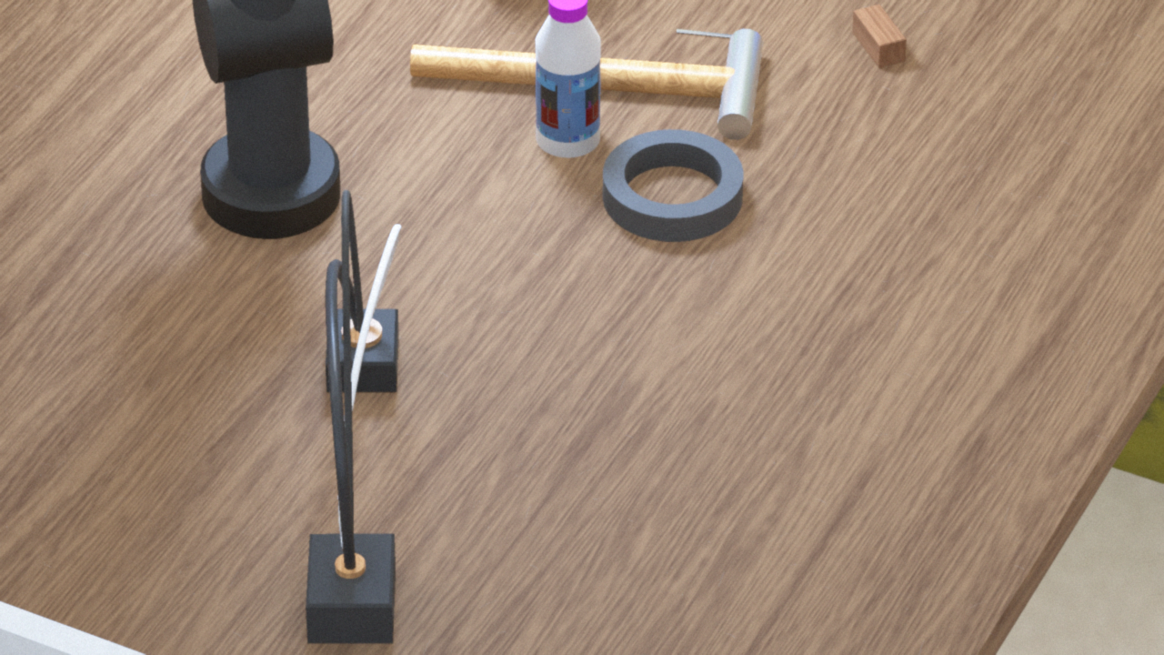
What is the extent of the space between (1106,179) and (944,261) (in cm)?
16.6

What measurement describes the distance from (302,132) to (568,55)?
21.6 centimetres

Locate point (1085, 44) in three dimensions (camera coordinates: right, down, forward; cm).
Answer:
(40.7, -22.9, 395.3)

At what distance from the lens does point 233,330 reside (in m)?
3.683

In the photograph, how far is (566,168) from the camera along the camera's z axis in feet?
12.566

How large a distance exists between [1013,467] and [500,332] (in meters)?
0.405

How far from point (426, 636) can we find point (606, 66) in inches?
25.00

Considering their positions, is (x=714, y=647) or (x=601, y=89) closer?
(x=714, y=647)

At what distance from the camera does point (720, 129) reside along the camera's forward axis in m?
3.853

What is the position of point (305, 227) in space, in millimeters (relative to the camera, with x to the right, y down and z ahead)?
(-213, -77, 3762)

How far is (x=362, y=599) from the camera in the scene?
11.174 feet

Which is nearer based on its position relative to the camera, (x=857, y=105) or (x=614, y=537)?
(x=614, y=537)

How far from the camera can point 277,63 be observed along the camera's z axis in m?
3.670

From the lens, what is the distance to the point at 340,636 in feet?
11.224

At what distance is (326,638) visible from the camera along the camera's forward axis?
3.422 m

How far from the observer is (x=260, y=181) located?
12.307 ft
